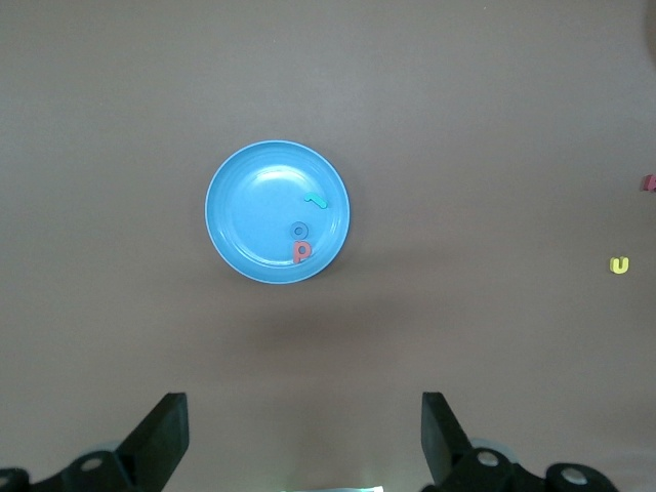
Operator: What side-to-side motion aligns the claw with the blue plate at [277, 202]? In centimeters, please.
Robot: left 6.6 cm
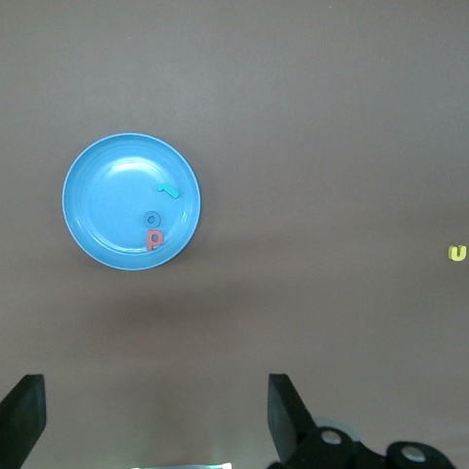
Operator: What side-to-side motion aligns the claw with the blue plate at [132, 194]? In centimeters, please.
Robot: left 6.3 cm
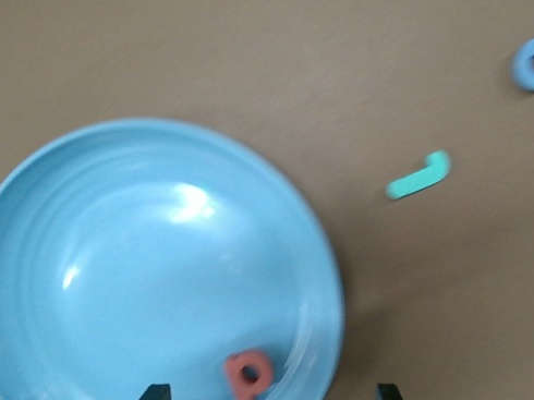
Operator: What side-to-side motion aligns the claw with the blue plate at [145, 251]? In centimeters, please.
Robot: left 7.4 cm
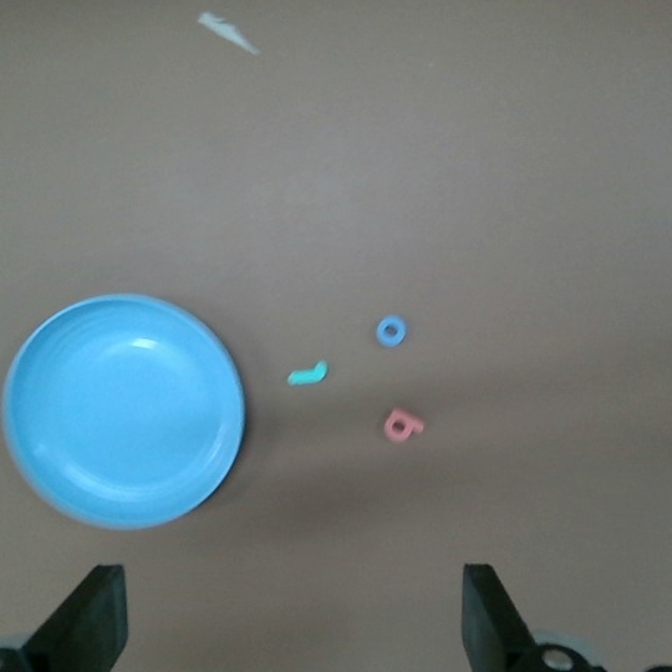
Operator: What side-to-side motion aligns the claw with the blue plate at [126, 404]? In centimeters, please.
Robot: left 16.9 cm
